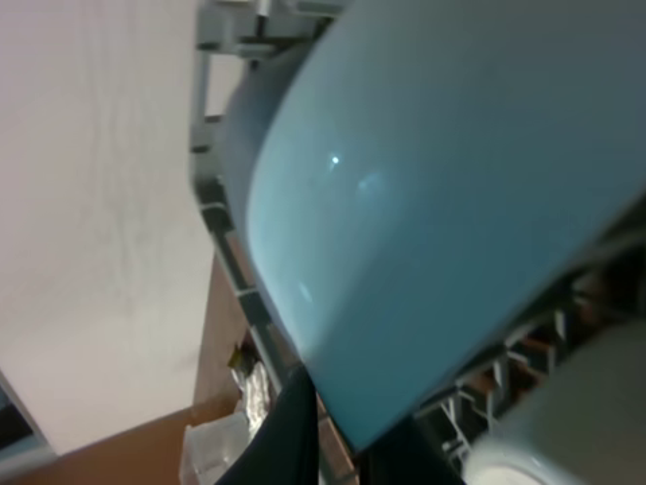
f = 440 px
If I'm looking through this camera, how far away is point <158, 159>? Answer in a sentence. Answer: The z-distance from the camera to point <158, 159> is 0.549 m.
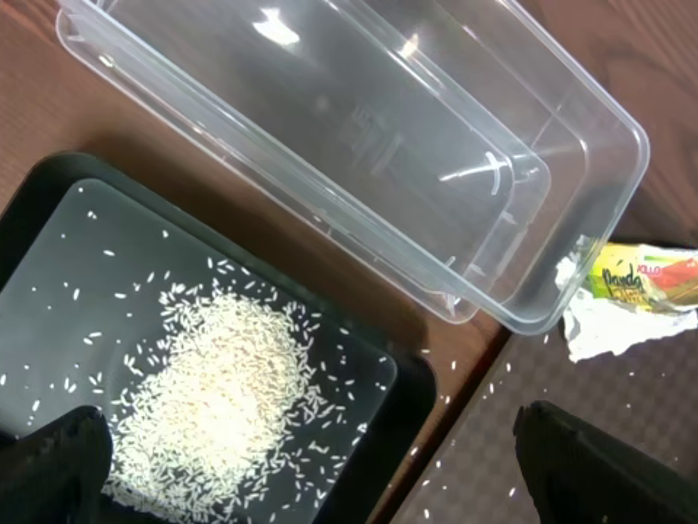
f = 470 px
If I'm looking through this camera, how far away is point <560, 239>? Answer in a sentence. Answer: The z-distance from the camera to point <560, 239> is 0.287 m.
